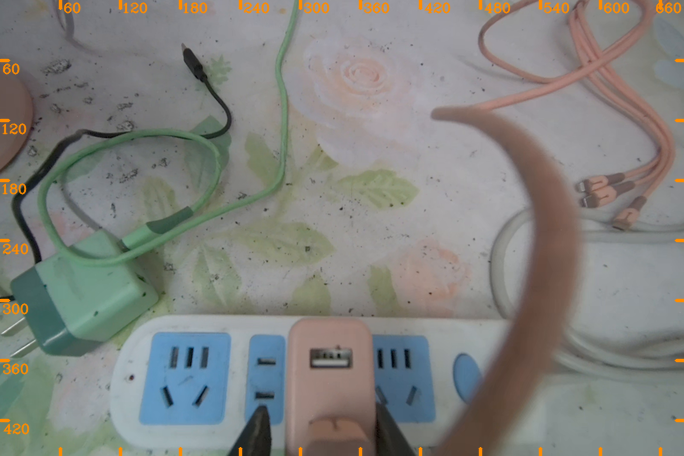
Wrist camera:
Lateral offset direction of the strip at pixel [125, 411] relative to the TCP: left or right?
left
